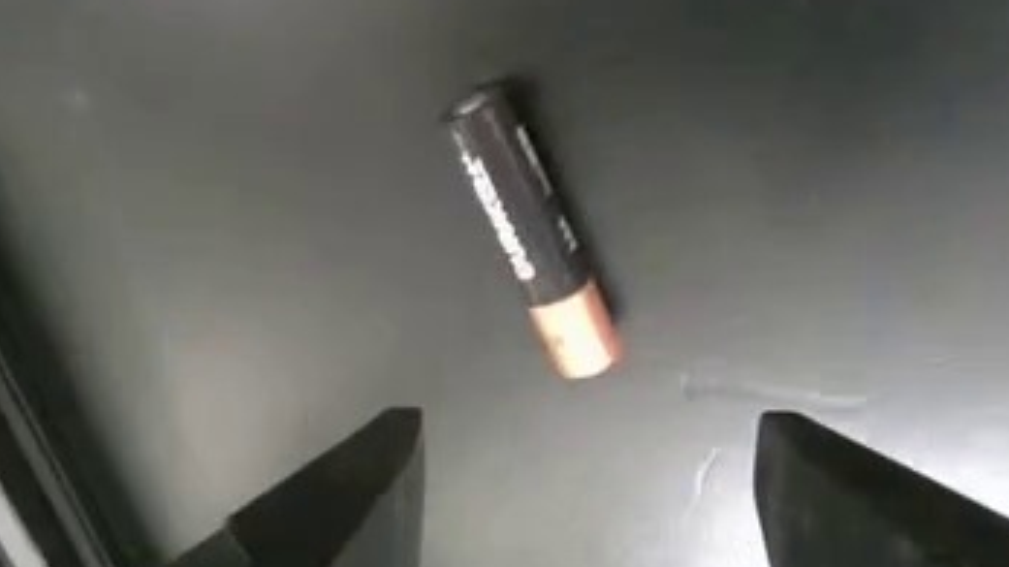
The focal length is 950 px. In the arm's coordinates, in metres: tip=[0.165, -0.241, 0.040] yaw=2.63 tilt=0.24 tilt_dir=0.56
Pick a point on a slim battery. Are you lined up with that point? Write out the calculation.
Slim battery: at (498, 155)
Spot straight below the gripper: (602, 249)
Offset right in the picture ≈ -0.016 m
Offset up in the picture ≈ 0.017 m
Picture right, in the arm's axes = (cos(yaw), sin(yaw)) = (cos(2.63), sin(2.63)) = (-0.872, 0.490)
Picture up, in the arm's axes = (-sin(yaw), cos(yaw)) = (-0.490, -0.872)
Move = offset right * picture right + offset up * picture up = -0.016 * (-0.872, 0.490) + 0.017 * (-0.490, -0.872) = (0.006, -0.023) m
Goal = tip + move = (0.165, -0.241) + (0.006, -0.023) = (0.171, -0.264) m
Distance to move = sqrt(0.006^2 + (-0.023)^2) = 0.024 m
Lined up (within 0.02 m)? 0.024 >= 0.02, so no
